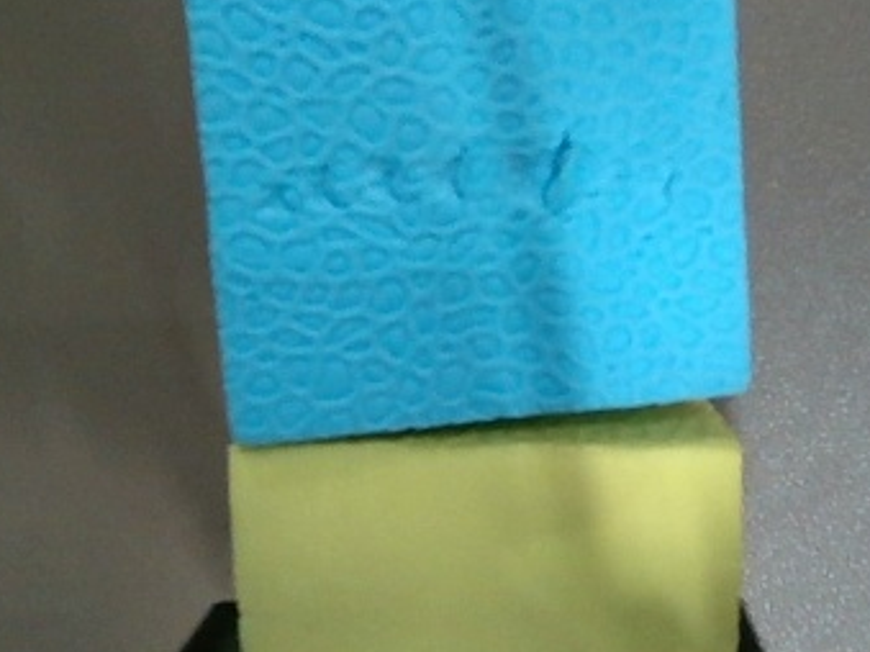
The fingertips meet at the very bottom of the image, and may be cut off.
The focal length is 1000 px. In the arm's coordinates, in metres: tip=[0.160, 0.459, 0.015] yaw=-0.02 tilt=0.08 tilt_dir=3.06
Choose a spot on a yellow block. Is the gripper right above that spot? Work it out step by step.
Yellow block: pixel (491, 614)
Spot straight below the gripper: (479, 635)
Gap right in the picture ≈ 0.009 m
Gap up in the picture ≈ 0.024 m
Picture right, in the arm's axes = (cos(yaw), sin(yaw)) = (cos(-0.02), sin(-0.02)) = (1.000, -0.020)
Picture up, in the arm's axes = (-sin(yaw), cos(yaw)) = (0.020, 1.000)
Move = gap right × picture right + gap up × picture up = 0.009 × (1.000, -0.020) + 0.024 × (0.020, 1.000) = (0.009, 0.024) m
Goal = tip + move = (0.160, 0.459) + (0.009, 0.024) = (0.169, 0.483) m
Distance to move = √(0.009² + 0.024²) = 0.026 m
Lined up (within 0.02 m)? 0.026 ≥ 0.02, so no
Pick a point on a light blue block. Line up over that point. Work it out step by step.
Light blue block: pixel (468, 88)
Spot straight below the gripper: (479, 635)
Gap right in the picture ≈ 0.007 m
Gap up in the picture ≈ 0.086 m
Picture right, in the arm's axes = (cos(yaw), sin(yaw)) = (cos(-0.02), sin(-0.02)) = (1.000, -0.020)
Picture up, in the arm's axes = (-sin(yaw), cos(yaw)) = (0.020, 1.000)
Move = gap right × picture right + gap up × picture up = 0.007 × (1.000, -0.020) + 0.086 × (0.020, 1.000) = (0.009, 0.086) m
Goal = tip + move = (0.160, 0.459) + (0.009, 0.086) = (0.169, 0.545) m
Distance to move = √(0.009² + 0.086²) = 0.086 m
Already lined up (within 0.02 m)? 0.086 ≥ 0.02, so no
